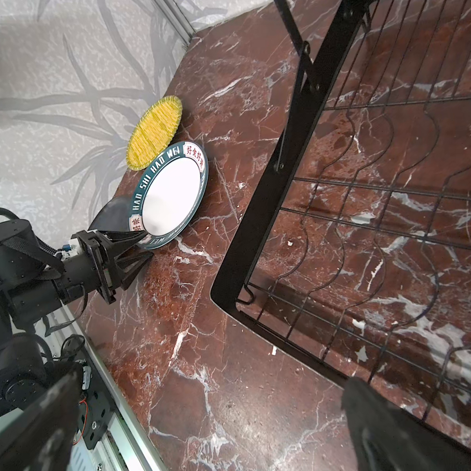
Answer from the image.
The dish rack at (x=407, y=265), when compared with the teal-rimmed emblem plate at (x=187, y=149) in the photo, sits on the right.
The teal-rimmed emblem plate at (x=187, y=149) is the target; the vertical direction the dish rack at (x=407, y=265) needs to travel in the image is up.
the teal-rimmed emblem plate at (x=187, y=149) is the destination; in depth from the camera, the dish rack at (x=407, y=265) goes farther
